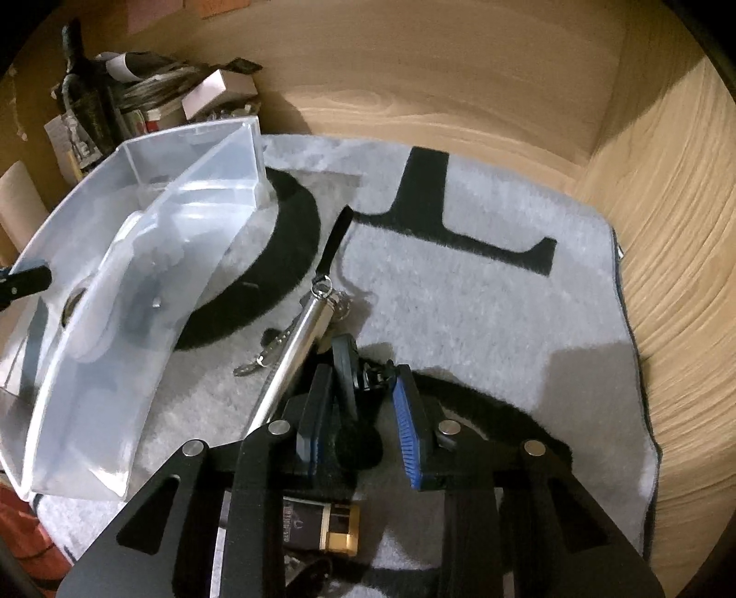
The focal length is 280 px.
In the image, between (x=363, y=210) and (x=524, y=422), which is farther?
(x=363, y=210)

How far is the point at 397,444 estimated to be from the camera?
0.12m

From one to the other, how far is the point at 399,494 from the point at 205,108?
0.41m

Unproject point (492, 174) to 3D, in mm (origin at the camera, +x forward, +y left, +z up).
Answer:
(240, -131, 131)

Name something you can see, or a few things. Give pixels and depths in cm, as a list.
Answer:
- grey mat (460,299): 16.7 cm

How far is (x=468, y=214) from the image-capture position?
216mm

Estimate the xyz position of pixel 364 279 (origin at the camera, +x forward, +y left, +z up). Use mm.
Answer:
(174, -2, 16)

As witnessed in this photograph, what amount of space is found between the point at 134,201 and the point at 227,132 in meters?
0.14

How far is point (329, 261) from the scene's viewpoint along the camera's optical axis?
0.598ft

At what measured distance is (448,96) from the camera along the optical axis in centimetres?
24.6

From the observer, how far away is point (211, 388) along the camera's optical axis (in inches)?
5.10

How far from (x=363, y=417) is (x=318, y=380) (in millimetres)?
27

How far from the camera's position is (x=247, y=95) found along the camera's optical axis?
0.879ft

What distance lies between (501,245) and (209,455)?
0.725 ft

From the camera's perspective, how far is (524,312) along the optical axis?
16.2 cm

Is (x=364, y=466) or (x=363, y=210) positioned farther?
(x=363, y=210)

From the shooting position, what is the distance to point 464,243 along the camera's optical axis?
0.646 ft
